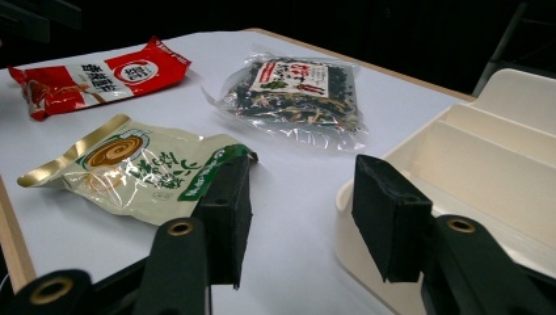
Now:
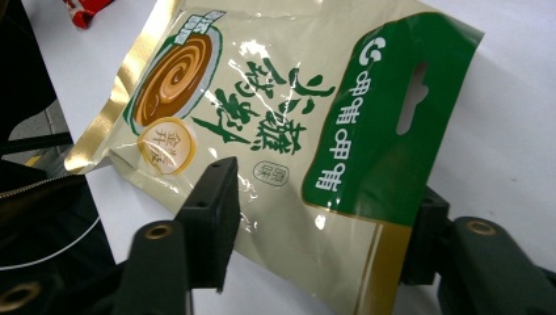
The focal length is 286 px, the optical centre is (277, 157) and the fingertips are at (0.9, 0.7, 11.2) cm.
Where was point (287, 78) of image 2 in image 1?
[180, 162]
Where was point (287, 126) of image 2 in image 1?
[175, 179]
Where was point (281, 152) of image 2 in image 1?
[170, 188]
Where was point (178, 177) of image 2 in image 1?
[107, 192]
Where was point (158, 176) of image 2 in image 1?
[90, 192]
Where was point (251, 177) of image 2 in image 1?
[152, 197]
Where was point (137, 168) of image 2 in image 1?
[74, 189]
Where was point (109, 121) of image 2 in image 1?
[67, 161]
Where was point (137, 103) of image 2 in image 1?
[88, 156]
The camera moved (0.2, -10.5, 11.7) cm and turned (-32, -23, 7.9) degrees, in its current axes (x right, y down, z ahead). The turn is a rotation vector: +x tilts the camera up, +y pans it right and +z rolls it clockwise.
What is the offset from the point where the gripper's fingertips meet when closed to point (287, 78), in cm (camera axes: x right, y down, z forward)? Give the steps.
In image 1: (180, 162)
Lens distortion: small
Without the rotation = (180, 162) rotated by (32, 23, -7.9) degrees = (285, -5)
Shift in y = -5 - 78 = -83 px
Pixels from centre = -5 - 157 = -162 px
Depth = (focal length * move down - pixels from centre * move ahead) / shift = (286 * (-10.5) - (-162) * 11.7) / (-83) = (-3003 - (-1895.4)) / (-83) = -1107.6 / (-83) = 13.3 cm
Right of the camera = (x - centre x) * depth / focal length = (287 - 277) * 13.3 / 286 = 0.5 cm
Down from the camera = (y - centre y) * depth / focal length = (78 - 157) * 13.3 / 286 = -3.7 cm
Offset = (right, down, depth) - fingertips = (0.5, -3.7, 13.3) - (0.9, 0.7, 11.2) = (-0.4, -4.4, 2.1) cm
Would closing now pinch that exact spot? no
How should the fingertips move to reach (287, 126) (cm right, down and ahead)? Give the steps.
In image 1: (175, 179)
Lens distortion: small
Without the rotation = (175, 179) rotated by (32, 23, -7.9) degrees = (284, 17)
Shift in y = 17 - 126 = -109 px
Pixels from centre = 17 - 157 = -140 px
Depth = (focal length * move down - pixels from centre * move ahead) / shift = (286 * (-10.5) - (-140) * 11.7) / (-109) = (-3003 - (-1638)) / (-109) = -1365 / (-109) = 12.5 cm
Right of the camera = (x - centre x) * depth / focal length = (287 - 277) * 12.5 / 286 = 0.4 cm
Down from the camera = (y - centre y) * depth / focal length = (126 - 157) * 12.5 / 286 = -1.4 cm
Offset = (right, down, depth) - fingertips = (0.4, -1.4, 12.5) - (0.9, 0.7, 11.2) = (-0.5, -2.1, 1.3) cm
Would closing now pinch that exact spot? no
